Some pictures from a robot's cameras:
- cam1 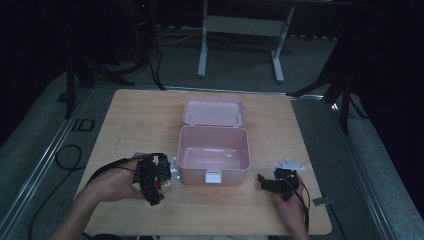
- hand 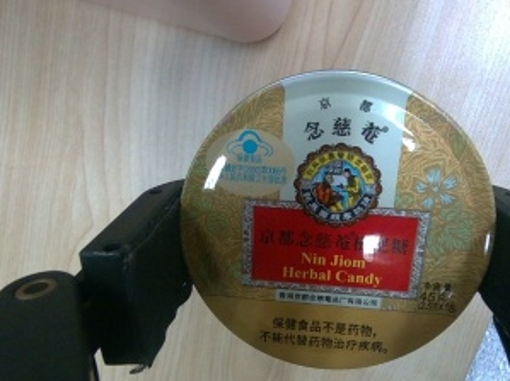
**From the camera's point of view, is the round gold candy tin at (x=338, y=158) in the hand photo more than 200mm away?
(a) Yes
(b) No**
b

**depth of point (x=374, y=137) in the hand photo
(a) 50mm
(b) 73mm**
b

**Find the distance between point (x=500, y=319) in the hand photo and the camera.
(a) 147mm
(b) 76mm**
b

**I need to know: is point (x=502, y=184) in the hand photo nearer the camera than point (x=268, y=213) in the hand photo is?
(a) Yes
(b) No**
b

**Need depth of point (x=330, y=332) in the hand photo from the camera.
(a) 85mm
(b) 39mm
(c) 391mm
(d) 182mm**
a

